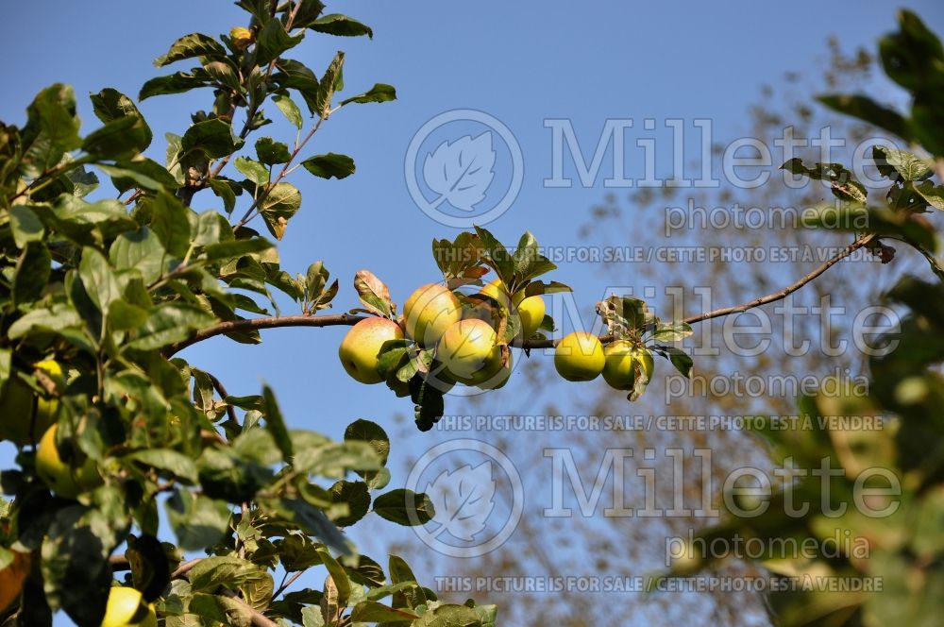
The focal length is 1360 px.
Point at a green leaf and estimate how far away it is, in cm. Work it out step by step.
Pixel: (867, 111)
Endpoints: (817, 96), (907, 127)
Size in the image = sqrt((907 - 817)^2 + (127 - 96)^2) = 95 px
Actual size: about 7.3 cm
Depth = focal length * actual size / size in the image = 1360 * 7.3 / 95 = 104.5 cm
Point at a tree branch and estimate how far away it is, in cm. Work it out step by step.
Pixel: (549, 342)
Endpoints: (164, 353), (867, 240)
Size in the image = sqrt((867 - 164)^2 + (353 - 240)^2) = 712 px
Actual size: about 91.7 cm
Depth = focal length * actual size / size in the image = 1360 * 91.7 / 712 = 175.2 cm
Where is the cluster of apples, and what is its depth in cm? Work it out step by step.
Pixel: (446, 335)
Endpoints: (338, 350), (542, 320)
Size in the image = sqrt((542 - 338)^2 + (350 - 320)^2) = 206 px
Actual size: about 27.3 cm
Depth = focal length * actual size / size in the image = 1360 * 27.3 / 206 = 180.2 cm
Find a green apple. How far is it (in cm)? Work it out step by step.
Pixel: (62, 470)
Endpoints: (38, 448), (88, 489)
Size in the image = sqrt((88 - 38)^2 + (489 - 448)^2) = 65 px
Actual size: about 6.1 cm
Depth = focal length * actual size / size in the image = 1360 * 6.1 / 65 = 127.6 cm
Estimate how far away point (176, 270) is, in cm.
134.8
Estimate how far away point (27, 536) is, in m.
1.272
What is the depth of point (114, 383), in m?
1.224
